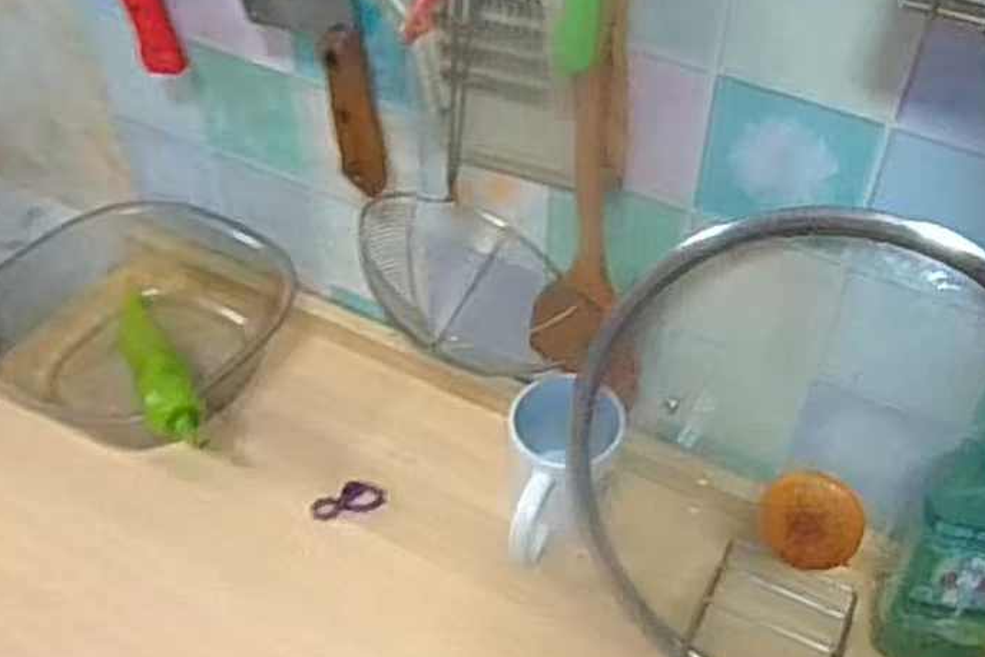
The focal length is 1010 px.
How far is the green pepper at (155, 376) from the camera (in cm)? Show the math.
Opposite edges: (135, 289), (183, 444)
Real span ≈ 12.1 cm
Span in pixels = sqrt((183 - 135)^2 + (444 - 289)^2) = 162 px
Depth = focal length * real span / span in pixels = 1010 * 12.1 / 162 = 75.4 cm
